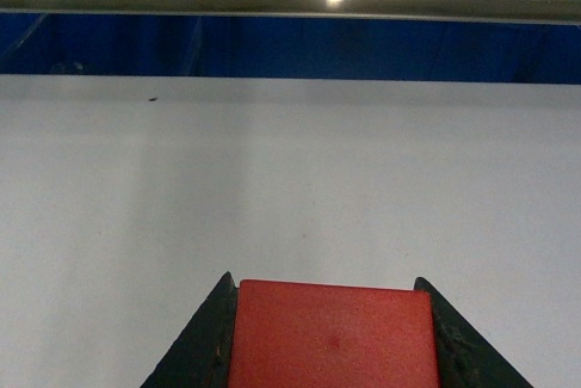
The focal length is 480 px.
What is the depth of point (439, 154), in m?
0.354
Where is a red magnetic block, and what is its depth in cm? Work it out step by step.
Pixel: (333, 374)
Edge pixels: (230, 369), (436, 369)
Apparent size = 436 - 230 = 206 px
True size ≈ 3.3 cm
Distance = focal length · true size / apparent size = 480 · 3.3 / 206 = 7.7 cm
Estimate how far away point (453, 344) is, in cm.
7.6
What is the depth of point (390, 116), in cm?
37.8
